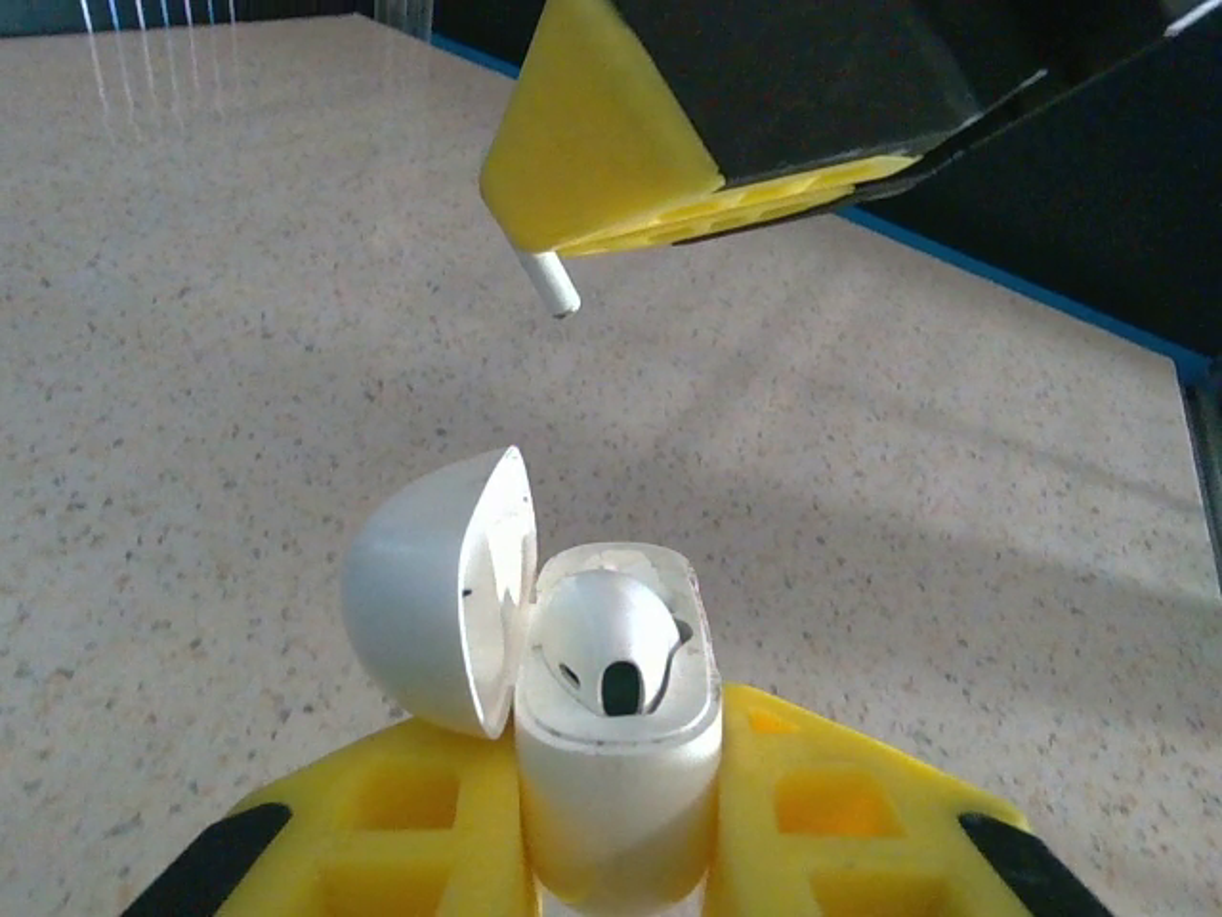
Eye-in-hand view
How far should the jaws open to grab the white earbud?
0.6 inches
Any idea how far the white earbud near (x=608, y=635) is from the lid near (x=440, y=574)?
0.6 inches
